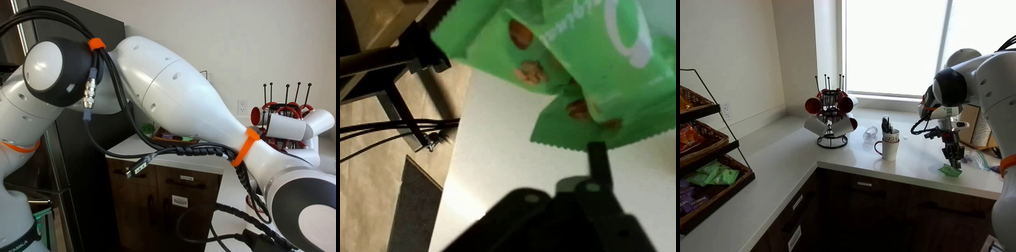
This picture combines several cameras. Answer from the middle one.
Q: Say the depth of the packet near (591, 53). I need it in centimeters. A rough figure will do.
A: 14 cm.
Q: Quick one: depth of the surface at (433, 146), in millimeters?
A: 1823 mm.
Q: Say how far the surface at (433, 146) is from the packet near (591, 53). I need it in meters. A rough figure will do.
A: 1.72 m.
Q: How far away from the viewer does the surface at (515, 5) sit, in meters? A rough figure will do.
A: 0.15 m.
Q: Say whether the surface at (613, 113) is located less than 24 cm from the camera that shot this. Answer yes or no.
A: Yes.
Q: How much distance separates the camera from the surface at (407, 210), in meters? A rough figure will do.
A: 2.21 m.
